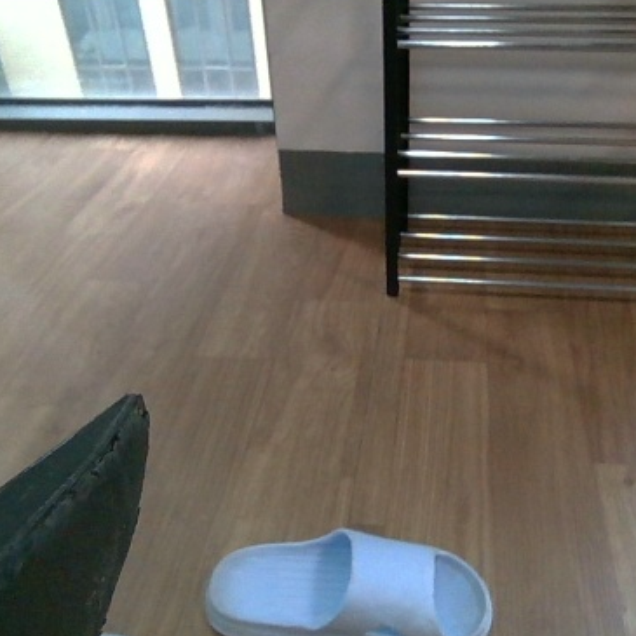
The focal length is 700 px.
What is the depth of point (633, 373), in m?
0.855
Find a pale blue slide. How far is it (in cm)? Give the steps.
Pixel: (354, 595)
Opposite edges: (213, 573), (492, 613)
Apparent size = sqrt((492 - 213)**2 + (613 - 573)**2) = 282 px
Real size ~ 24.4 cm
Distance = focal length * real size / apparent size = 700 * 24.4 / 282 = 60.6 cm
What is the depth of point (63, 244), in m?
1.126
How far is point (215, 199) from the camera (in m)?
1.268
